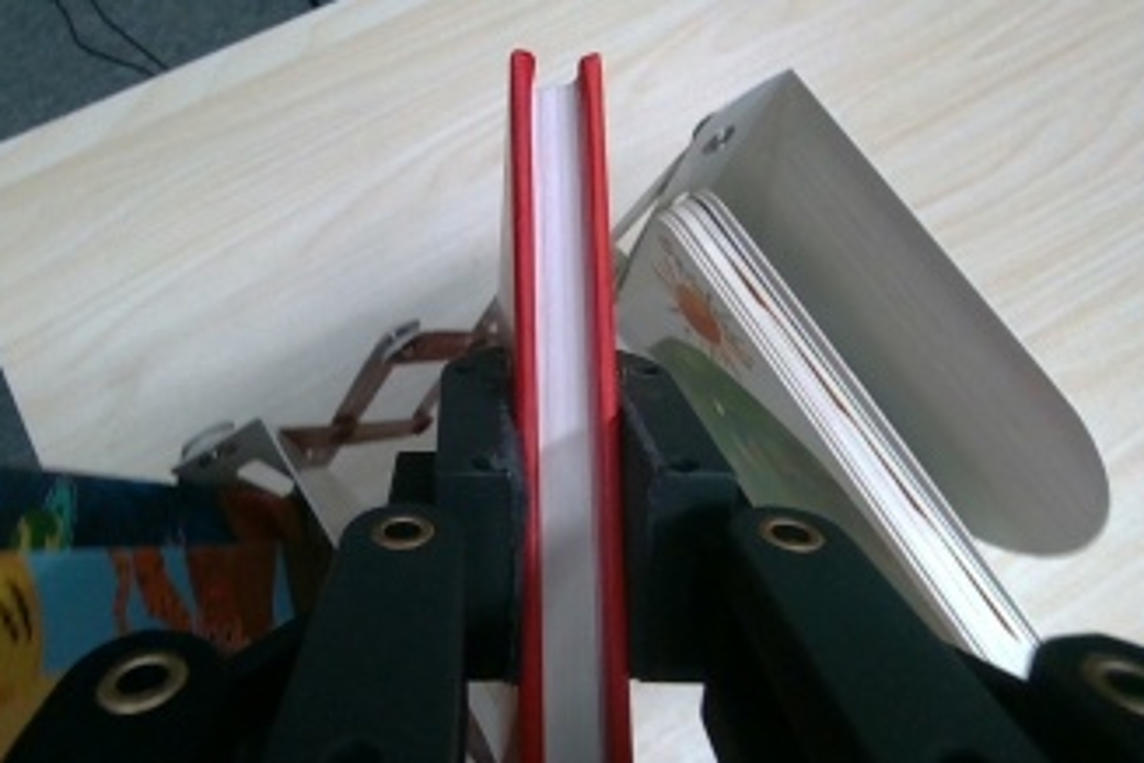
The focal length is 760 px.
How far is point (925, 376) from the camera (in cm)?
19.5
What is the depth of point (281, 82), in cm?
37.1
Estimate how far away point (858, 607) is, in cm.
6.1
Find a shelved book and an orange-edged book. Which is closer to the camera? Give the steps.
Shelved book: pixel (893, 421), depth ≈ 21.8 cm
Orange-edged book: pixel (558, 229), depth ≈ 10.0 cm
Depths: 10.0 < 21.8
Closer to the camera: orange-edged book
